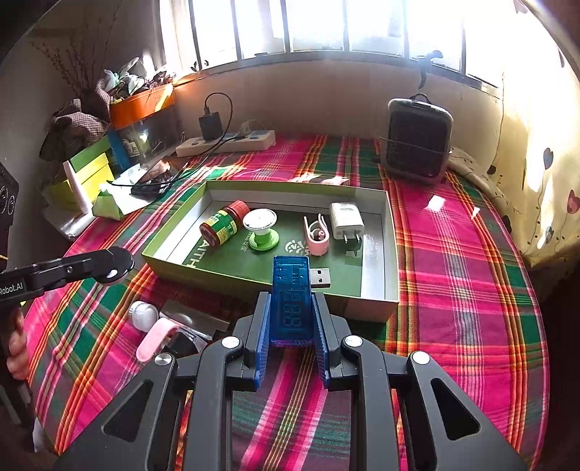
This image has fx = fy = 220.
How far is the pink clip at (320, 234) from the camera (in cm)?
22.0
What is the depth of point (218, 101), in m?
0.52
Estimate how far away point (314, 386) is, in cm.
13.7
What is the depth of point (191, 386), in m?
0.06
